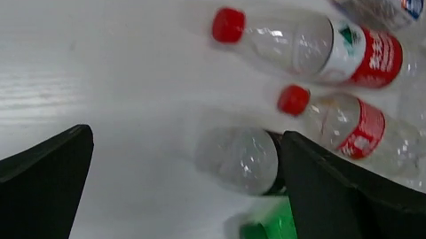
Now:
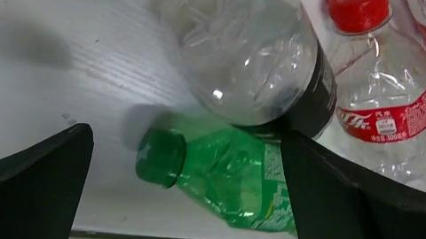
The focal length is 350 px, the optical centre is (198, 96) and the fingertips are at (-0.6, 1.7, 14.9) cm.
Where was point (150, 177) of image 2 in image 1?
out of view
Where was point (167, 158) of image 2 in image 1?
out of view
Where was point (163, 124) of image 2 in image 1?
[246, 222]
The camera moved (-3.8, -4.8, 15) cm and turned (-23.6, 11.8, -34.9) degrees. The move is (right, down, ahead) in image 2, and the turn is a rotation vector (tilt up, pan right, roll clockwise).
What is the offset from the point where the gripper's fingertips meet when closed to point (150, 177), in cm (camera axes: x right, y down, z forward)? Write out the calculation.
In image 1: out of view, so can't triangulate
Depth ≈ 19.4 cm
Right of the camera = (x − centre x) × depth ÷ focal length = (150 − 198) × 19.4 ÷ 350 = -2.7 cm
Down from the camera = (y − centre y) × depth ÷ focal length = (177 − 96) × 19.4 ÷ 350 = 4.5 cm
From the fingertips = (right, down, depth) − fingertips = (-2.7, 4.5, 19.4) − (-0.6, 1.7, 14.9) = (-2.1, 2.8, 4.5) cm
Between the fingers? no
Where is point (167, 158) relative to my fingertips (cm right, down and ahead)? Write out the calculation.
In image 1: out of view, so can't triangulate
Depth ≈ 19.4 cm
Right of the camera = (x − centre x) × depth ÷ focal length = (167 − 198) × 19.4 ÷ 350 = -1.7 cm
Down from the camera = (y − centre y) × depth ÷ focal length = (158 − 96) × 19.4 ÷ 350 = 3.4 cm
From the fingertips = (right, down, depth) − fingertips = (-1.7, 3.4, 19.4) − (-0.6, 1.7, 14.9) = (-1.1, 1.7, 4.5) cm
Between the fingers? no
